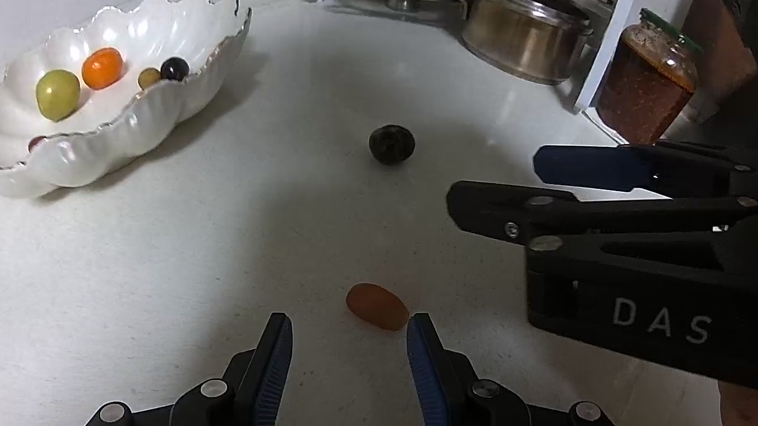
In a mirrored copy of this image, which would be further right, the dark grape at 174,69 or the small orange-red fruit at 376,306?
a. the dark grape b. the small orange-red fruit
a
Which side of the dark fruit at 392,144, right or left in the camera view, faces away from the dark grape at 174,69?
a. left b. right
b
